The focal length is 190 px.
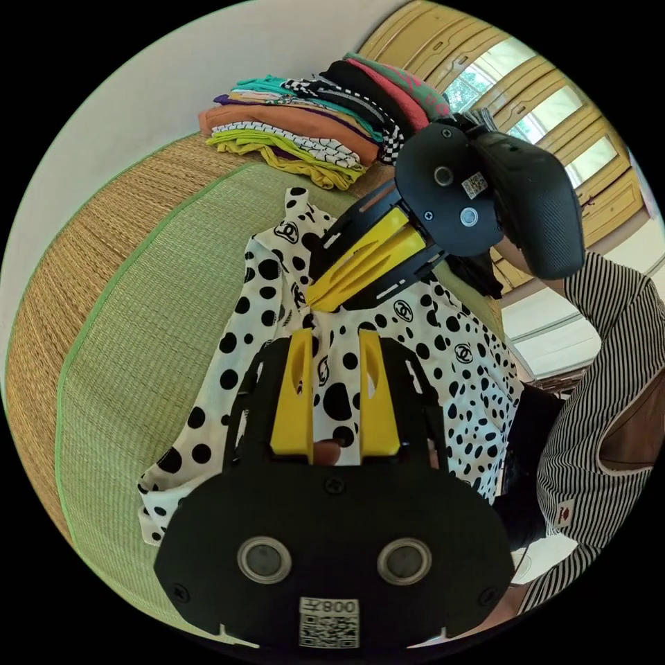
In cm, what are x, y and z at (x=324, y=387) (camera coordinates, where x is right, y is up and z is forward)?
(-1.1, -4.7, 18.5)

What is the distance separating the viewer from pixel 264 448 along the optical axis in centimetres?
6.1

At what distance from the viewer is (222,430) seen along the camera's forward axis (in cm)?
14.1

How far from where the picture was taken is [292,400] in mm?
78

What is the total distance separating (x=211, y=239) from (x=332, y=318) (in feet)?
0.563

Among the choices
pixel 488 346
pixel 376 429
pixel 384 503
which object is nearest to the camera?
pixel 384 503

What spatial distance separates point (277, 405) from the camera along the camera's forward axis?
76 millimetres

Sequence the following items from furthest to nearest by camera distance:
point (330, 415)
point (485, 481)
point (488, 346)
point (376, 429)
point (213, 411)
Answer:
point (488, 346)
point (485, 481)
point (330, 415)
point (213, 411)
point (376, 429)

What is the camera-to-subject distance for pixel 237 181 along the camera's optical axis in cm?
22.0

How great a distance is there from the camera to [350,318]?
21.9 centimetres

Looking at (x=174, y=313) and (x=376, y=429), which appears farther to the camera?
(x=174, y=313)

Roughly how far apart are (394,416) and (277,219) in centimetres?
26.7

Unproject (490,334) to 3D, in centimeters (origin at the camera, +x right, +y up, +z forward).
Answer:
(32.4, 0.8, 33.2)

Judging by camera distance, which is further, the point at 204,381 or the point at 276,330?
the point at 276,330

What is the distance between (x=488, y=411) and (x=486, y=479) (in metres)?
0.128

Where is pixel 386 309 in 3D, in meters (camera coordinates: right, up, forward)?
(0.065, 0.037, 0.244)

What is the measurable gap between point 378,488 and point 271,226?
0.901 ft

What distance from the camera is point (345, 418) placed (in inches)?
7.27

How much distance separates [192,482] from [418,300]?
33.7 cm

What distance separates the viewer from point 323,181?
265mm

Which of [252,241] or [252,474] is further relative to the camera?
[252,241]

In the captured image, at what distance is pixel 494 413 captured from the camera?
28.6 cm

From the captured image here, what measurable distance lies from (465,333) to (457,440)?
0.177m
